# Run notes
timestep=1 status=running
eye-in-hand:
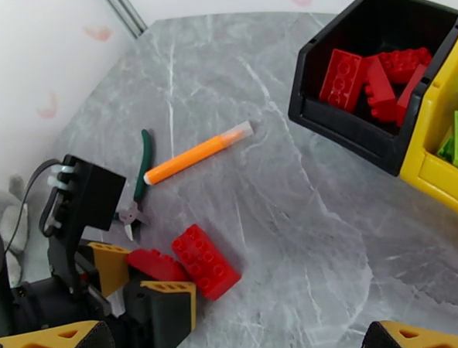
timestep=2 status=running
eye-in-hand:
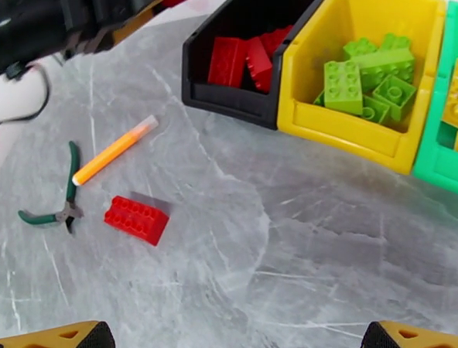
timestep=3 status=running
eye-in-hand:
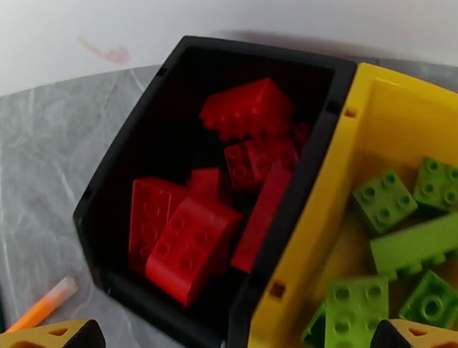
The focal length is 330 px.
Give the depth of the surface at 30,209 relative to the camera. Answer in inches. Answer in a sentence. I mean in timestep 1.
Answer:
In camera coordinates, the surface at 30,209 has a depth of 18.5 inches.
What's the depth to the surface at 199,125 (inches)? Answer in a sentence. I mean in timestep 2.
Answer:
The camera is separated from the surface at 199,125 by 14.1 inches.
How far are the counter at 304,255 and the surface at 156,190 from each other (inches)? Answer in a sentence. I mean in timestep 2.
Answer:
The surface at 156,190 lies at a distance from the counter at 304,255 of about 6.6 inches.
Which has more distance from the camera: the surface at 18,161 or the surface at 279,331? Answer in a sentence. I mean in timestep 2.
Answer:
Measured from the camera, the farther of the surface at 279,331 and the surface at 18,161 is the surface at 18,161.
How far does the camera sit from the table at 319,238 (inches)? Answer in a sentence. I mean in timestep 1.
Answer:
The table at 319,238 has a depth from the camera of 10.2 inches.
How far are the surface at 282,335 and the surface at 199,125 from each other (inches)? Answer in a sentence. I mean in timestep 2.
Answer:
A string stretched from the surface at 282,335 to the surface at 199,125 would measure 9.2 inches.
